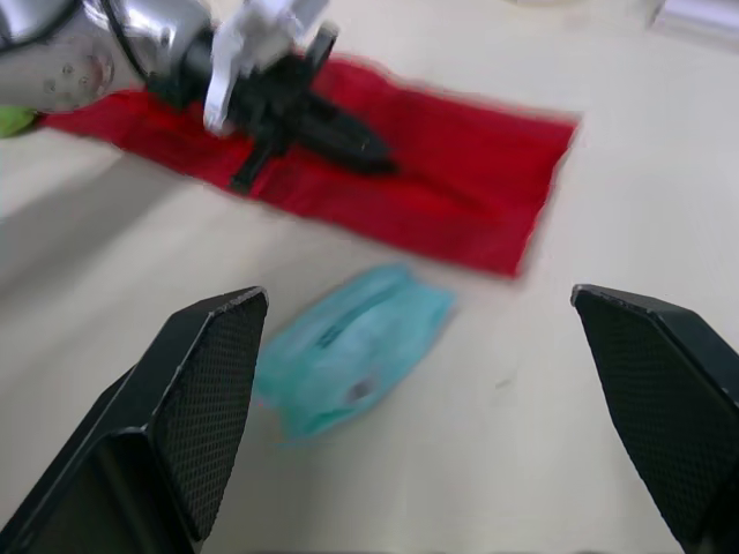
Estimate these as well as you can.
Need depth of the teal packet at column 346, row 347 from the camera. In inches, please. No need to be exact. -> ~8 inches.
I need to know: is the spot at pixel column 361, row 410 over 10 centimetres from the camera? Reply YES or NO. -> YES.
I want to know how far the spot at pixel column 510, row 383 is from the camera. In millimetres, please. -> ~222 millimetres.
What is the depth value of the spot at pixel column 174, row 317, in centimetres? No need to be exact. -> ~8 centimetres.
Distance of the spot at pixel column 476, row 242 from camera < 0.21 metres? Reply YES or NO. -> NO.
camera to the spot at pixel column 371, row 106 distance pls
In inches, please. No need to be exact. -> ~14 inches.
